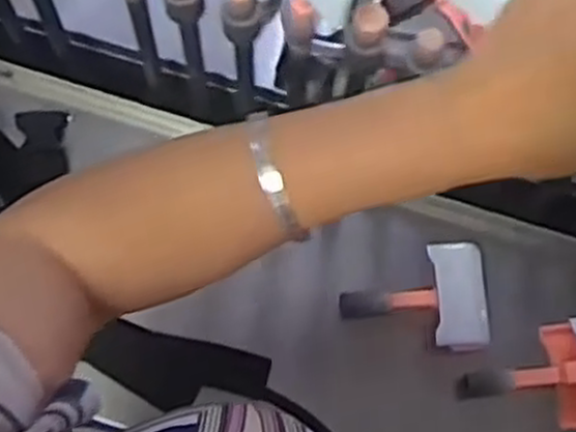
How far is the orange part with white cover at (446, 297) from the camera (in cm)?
60.9
